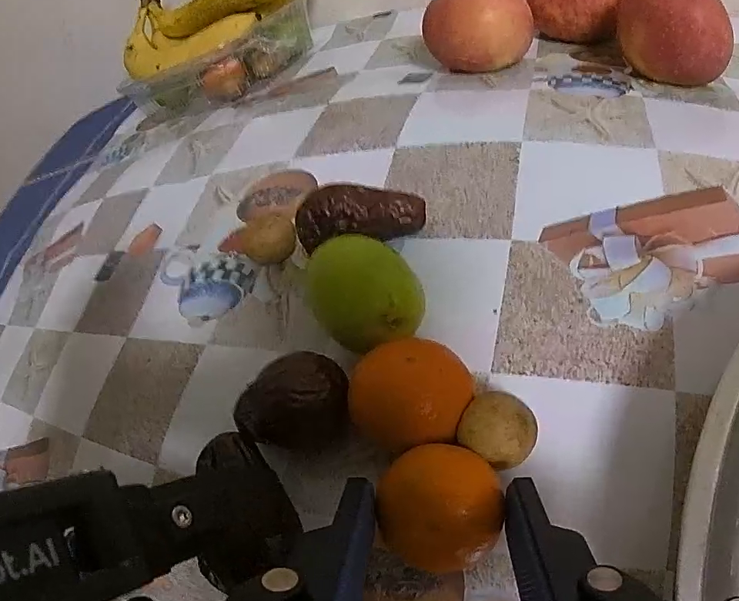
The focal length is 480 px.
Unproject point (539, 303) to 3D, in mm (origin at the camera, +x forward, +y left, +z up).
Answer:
(168, -63, 0)

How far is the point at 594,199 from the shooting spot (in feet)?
0.60

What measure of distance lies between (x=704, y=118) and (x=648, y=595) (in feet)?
0.81

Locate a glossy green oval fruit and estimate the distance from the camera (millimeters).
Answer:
(364, 292), 157 millimeters

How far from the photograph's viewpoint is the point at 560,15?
10.56 inches

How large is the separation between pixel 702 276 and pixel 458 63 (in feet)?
0.67

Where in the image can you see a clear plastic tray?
(275, 45)

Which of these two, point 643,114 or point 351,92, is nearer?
point 643,114

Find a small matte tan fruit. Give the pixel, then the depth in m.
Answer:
[496, 431], 0.125 m

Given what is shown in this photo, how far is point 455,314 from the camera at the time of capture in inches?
7.00

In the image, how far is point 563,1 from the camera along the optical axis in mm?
259

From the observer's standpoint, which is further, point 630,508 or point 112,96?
point 112,96

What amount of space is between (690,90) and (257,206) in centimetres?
26.7

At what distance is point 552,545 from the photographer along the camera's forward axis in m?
0.08

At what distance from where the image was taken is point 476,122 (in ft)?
0.78

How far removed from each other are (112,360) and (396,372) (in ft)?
0.59

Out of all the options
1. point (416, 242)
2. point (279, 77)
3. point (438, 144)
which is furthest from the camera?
point (279, 77)

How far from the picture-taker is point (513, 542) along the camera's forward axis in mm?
95

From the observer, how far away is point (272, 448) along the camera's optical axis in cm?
16.9

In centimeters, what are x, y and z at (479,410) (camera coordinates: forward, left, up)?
(12.9, -3.1, -3.1)
